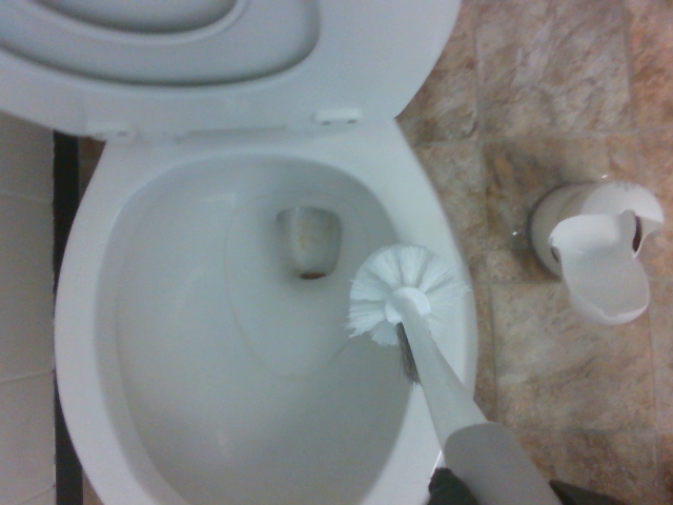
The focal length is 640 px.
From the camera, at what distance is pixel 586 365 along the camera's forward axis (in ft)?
2.747

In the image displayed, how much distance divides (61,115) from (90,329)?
183 mm

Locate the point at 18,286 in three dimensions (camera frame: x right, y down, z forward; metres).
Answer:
(-0.399, 0.051, 0.806)

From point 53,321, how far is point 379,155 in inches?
22.48

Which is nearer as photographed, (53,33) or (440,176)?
(53,33)

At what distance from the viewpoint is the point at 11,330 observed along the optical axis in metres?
0.784

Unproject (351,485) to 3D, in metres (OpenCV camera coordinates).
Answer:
(0.012, 0.200, 0.536)

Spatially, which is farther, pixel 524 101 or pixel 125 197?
pixel 524 101

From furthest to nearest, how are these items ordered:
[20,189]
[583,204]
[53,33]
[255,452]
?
[20,189] → [583,204] → [255,452] → [53,33]

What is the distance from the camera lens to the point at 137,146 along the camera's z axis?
0.551 m

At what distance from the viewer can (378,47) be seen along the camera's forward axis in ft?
1.260

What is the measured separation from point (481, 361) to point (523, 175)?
258mm

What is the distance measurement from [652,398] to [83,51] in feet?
2.514

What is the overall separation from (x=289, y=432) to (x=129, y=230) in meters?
0.250

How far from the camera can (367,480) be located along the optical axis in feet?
1.706

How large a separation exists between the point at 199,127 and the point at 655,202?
0.480 m

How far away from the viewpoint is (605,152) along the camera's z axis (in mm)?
854

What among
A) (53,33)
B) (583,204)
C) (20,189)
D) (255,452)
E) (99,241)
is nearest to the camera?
(53,33)

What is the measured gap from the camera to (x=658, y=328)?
0.826 m

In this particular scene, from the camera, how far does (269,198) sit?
702 millimetres

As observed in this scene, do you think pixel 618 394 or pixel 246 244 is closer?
pixel 246 244

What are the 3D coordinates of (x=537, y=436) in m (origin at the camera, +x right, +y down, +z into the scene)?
(0.262, 0.248, 0.840)

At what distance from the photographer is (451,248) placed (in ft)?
1.664
